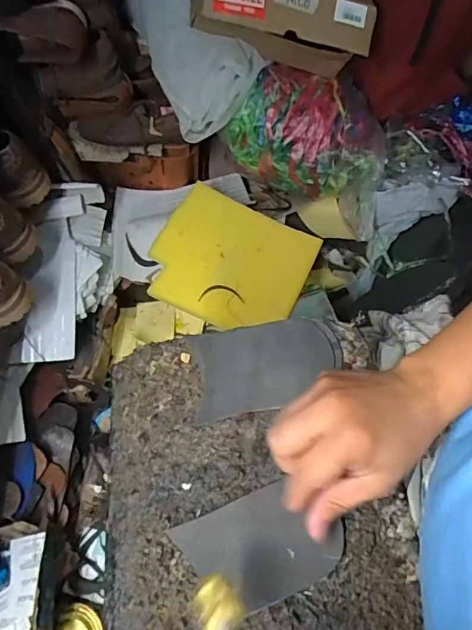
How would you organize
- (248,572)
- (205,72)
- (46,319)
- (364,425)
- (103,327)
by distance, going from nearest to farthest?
1. (364,425)
2. (248,572)
3. (205,72)
4. (46,319)
5. (103,327)

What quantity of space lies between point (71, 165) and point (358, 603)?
0.784 m

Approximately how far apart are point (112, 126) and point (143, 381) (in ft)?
1.868

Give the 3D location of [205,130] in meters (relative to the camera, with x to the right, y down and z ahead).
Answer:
(-0.050, -0.307, 0.770)

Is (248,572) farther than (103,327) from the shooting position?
No

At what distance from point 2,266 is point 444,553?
604 mm

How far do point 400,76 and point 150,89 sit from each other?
1.445ft

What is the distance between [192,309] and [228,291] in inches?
2.73

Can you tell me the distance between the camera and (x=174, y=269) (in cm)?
83.5

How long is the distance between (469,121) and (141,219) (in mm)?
655

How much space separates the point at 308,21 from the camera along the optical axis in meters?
0.661

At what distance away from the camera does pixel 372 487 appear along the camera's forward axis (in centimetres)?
32.2

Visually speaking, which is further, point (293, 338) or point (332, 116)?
point (332, 116)

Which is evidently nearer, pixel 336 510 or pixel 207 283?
pixel 336 510

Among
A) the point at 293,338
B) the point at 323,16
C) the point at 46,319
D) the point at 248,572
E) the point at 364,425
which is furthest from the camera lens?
the point at 46,319

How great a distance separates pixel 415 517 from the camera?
356mm

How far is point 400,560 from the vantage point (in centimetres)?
34.7

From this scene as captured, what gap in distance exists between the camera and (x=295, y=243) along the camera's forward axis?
0.858 m

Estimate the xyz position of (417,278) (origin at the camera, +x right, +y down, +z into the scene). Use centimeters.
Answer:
(33.9, -6.9, 87.3)

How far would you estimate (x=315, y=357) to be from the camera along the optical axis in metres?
0.411

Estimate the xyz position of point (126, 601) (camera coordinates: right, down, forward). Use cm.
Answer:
(-8.6, 22.7, 38.5)

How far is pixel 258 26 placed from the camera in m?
0.656

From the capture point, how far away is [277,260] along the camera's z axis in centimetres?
85.2
